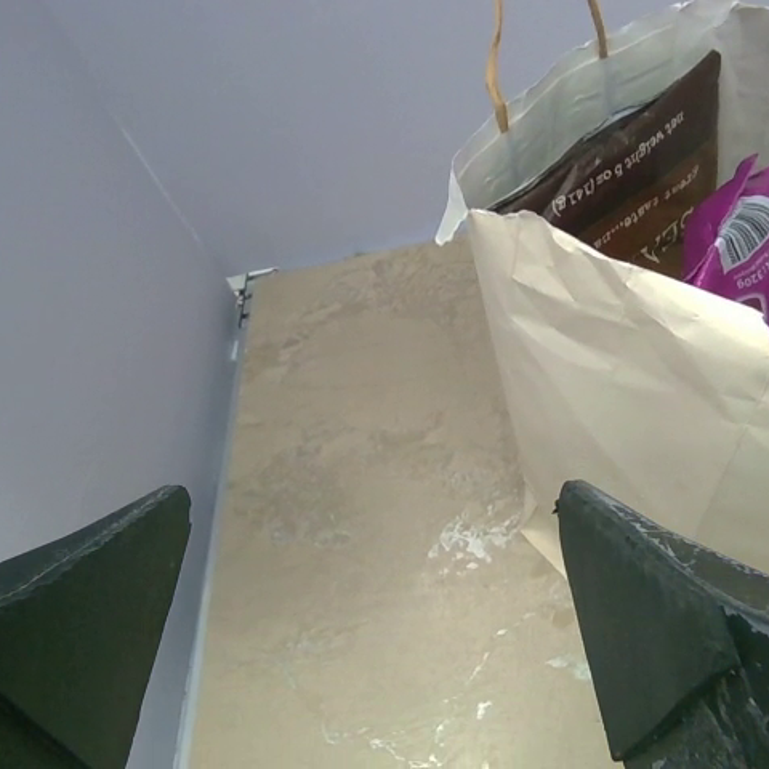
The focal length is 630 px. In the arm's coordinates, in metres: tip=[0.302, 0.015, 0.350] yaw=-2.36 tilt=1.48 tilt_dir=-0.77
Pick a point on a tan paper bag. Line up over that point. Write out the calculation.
Tan paper bag: pixel (652, 391)
Going straight down, the gripper lands at: (519, 724)
Gap right in the image ≈ 0.087 m
Gap up in the image ≈ 0.078 m
Image right, in the arm's axes = (cos(yaw), sin(yaw)) = (cos(-2.36), sin(-2.36)) = (-0.710, -0.704)
Image up, in the arm's axes = (-sin(yaw), cos(yaw)) = (0.704, -0.710)
Move = gap right × image right + gap up × image up = 0.087 × (-0.710, -0.704) + 0.078 × (0.704, -0.710) = (-0.007, -0.117) m
New position = tip + move = (0.302, 0.015) + (-0.007, -0.117) = (0.295, -0.102) m
Distance to move = √((-0.007)² + (-0.117)²) = 0.117 m
Lined up to begin with (within 0.02 m)? 0.117 ≥ 0.02, so no
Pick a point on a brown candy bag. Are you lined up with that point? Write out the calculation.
Brown candy bag: pixel (625, 188)
Going straight down, the gripper lands at: (519, 724)
Gap right in the image ≈ 0.105 m
Gap up in the image ≈ 0.211 m
Image right, in the arm's axes = (cos(yaw), sin(yaw)) = (cos(-2.36), sin(-2.36)) = (-0.710, -0.704)
Image up, in the arm's axes = (-sin(yaw), cos(yaw)) = (0.704, -0.710)
Move = gap right × image right + gap up × image up = 0.105 × (-0.710, -0.704) + 0.211 × (0.704, -0.710) = (0.074, -0.224) m
New position = tip + move = (0.302, 0.015) + (0.074, -0.224) = (0.376, -0.209) m
Distance to move = √(0.074² + (-0.224)²) = 0.236 m
Lined up (within 0.02 m)? 0.236 ≥ 0.02, so no
